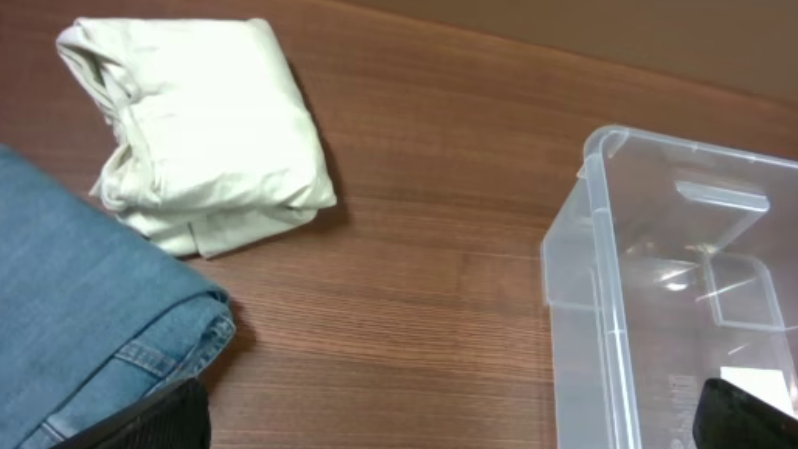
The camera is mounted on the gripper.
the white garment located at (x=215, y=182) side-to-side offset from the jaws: Left by 165 millimeters
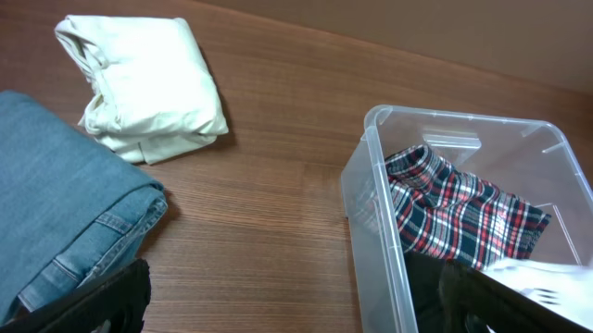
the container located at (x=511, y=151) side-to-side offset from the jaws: Right by 303 millimeters
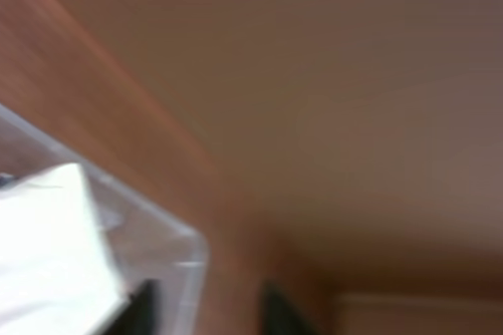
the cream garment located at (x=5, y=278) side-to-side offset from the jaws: Left by 146 millimeters
